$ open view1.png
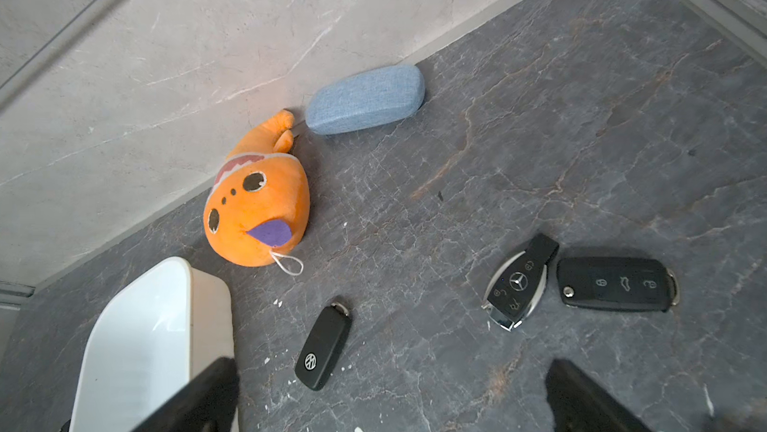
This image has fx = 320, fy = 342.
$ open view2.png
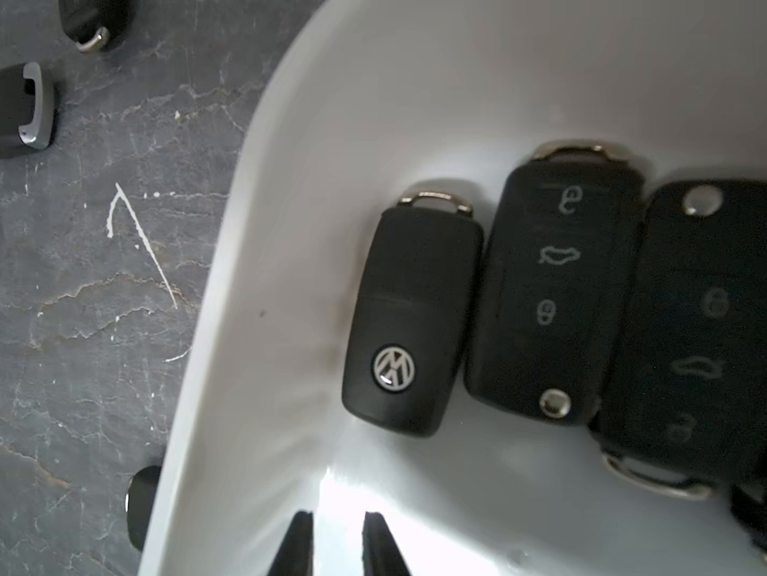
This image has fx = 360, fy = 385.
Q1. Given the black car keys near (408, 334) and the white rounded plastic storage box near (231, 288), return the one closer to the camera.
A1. the white rounded plastic storage box

